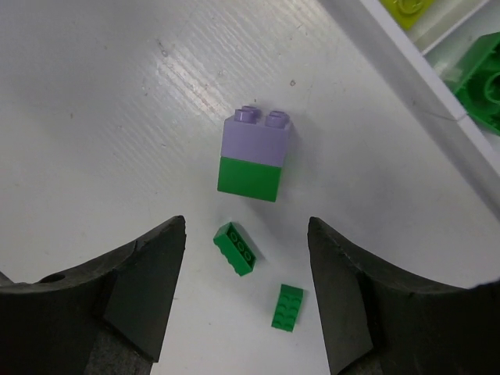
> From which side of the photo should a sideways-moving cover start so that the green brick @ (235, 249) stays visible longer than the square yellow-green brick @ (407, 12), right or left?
Right.
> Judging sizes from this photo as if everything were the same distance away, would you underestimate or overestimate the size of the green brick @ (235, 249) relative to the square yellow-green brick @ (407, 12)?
Underestimate.
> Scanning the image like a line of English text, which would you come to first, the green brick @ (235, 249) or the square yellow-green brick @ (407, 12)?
The green brick.
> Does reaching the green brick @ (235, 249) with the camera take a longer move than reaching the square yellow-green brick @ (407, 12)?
Yes.
